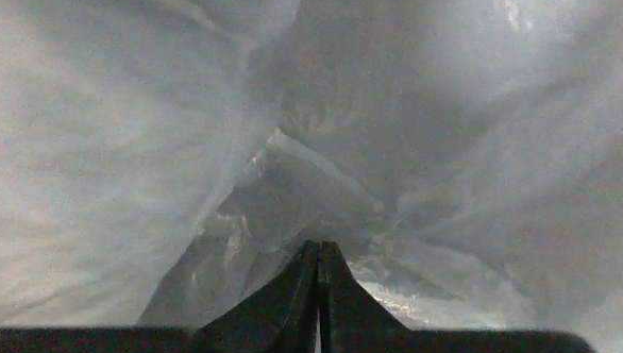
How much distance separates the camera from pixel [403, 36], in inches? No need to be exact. 5 in
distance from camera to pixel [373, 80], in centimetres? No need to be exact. 13 cm
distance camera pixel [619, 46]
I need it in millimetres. 111 mm
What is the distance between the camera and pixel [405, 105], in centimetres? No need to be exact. 13 cm
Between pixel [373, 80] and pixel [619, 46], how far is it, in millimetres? 63 mm
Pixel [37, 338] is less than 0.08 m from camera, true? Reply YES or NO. YES
